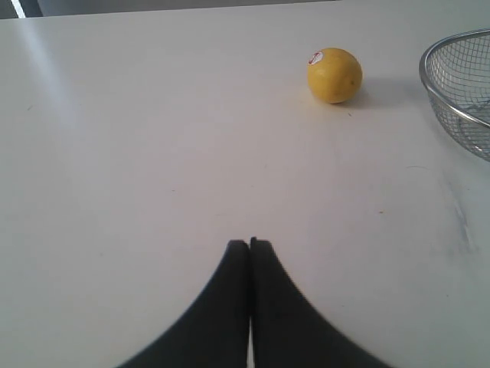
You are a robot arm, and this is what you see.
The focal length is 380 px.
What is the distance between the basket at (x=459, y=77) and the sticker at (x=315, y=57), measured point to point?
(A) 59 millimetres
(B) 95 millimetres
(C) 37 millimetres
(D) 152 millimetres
(D)
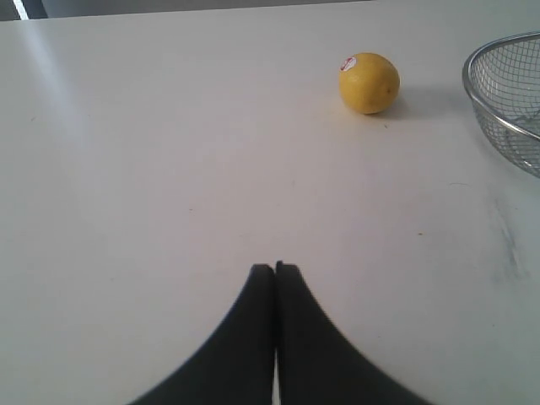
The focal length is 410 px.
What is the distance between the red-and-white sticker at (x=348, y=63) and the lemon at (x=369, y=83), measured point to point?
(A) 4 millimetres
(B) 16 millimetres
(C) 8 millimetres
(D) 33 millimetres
(D)
